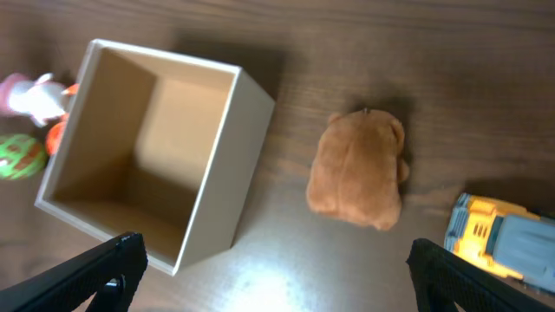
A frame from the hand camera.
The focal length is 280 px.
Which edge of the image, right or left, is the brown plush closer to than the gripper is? right
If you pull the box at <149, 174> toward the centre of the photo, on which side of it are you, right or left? right
